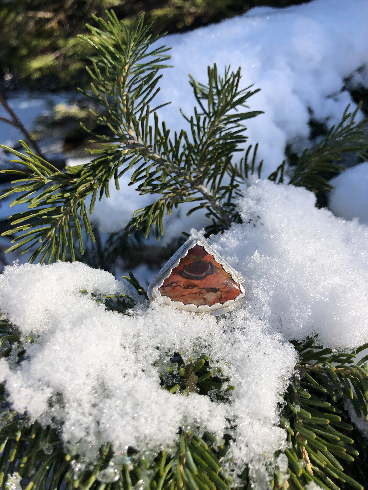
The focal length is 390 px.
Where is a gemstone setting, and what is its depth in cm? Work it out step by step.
Location: (197, 281)
Edges: (157, 274), (245, 290)
Apparent size = √((245 − 157)² + (290 − 274)²) = 89 px
True size ≈ 2.6 cm
Depth = focal length × true size ÷ apparent size = 390 × 2.6 ÷ 89 = 11.4 cm
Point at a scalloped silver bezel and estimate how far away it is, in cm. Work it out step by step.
Location: (193, 307)
Edges: (159, 272), (244, 294)
Apparent size = √((244 − 159)² + (294 − 272)²) = 88 px
True size ≈ 2.6 cm
Depth = focal length × true size ÷ apparent size = 390 × 2.6 ÷ 88 = 11.5 cm
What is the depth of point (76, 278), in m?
0.120
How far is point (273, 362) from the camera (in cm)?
10.7
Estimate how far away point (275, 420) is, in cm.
10.1
